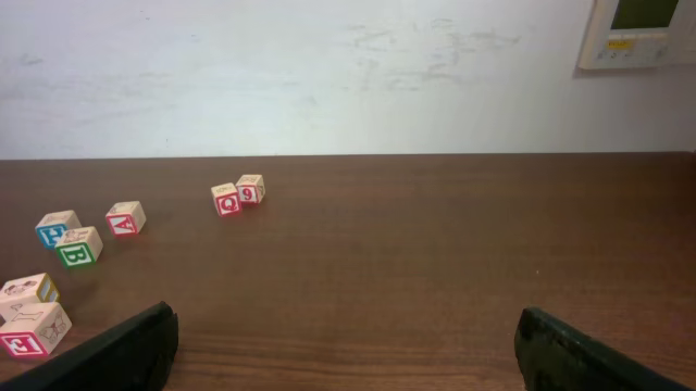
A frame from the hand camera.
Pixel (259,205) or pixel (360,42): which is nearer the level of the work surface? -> pixel (259,205)
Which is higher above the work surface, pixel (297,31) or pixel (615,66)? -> pixel (297,31)
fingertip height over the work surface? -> 17.2 cm
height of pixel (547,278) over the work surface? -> 0.0 cm
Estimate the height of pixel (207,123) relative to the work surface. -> 6.1 cm
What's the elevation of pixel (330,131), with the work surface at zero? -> 4.2 cm
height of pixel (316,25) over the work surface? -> 21.0 cm
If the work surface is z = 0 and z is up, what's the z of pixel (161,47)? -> 18.6 cm
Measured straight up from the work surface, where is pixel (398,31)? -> 19.9 cm
